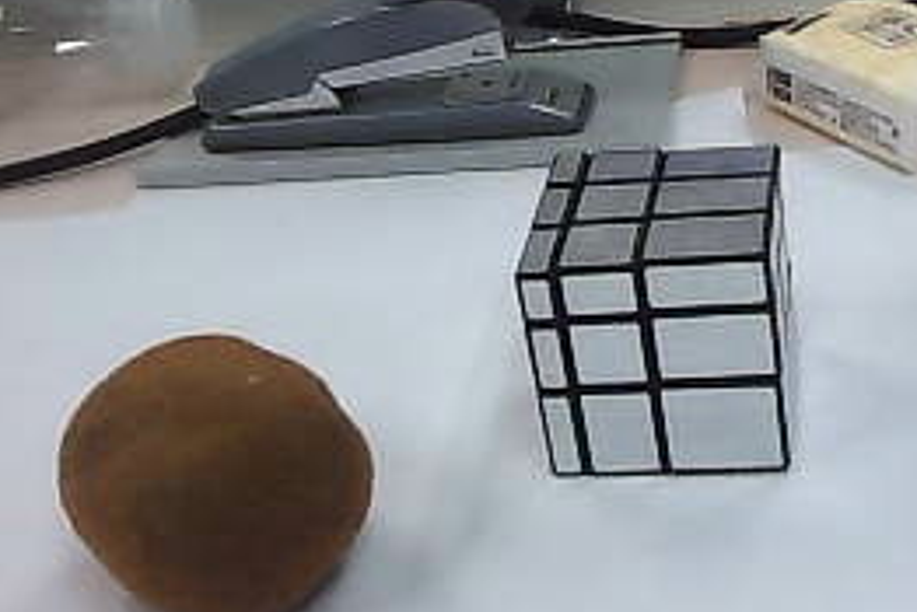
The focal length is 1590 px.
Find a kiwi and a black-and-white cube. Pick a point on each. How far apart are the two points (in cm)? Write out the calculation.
Kiwi: at (218, 484), depth ≈ 32.8 cm
Black-and-white cube: at (656, 306), depth ≈ 35.4 cm
Gap across the image ≈ 9.7 cm
Depth gap = 35.4 - 32.8 = 2.6 cm
Total distance = √(gap across the image² + depth gap²) = √(9.7² + 2.6²) = 10.0 cm
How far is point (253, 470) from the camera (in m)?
0.33
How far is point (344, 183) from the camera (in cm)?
53.3
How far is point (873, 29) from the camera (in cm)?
52.0
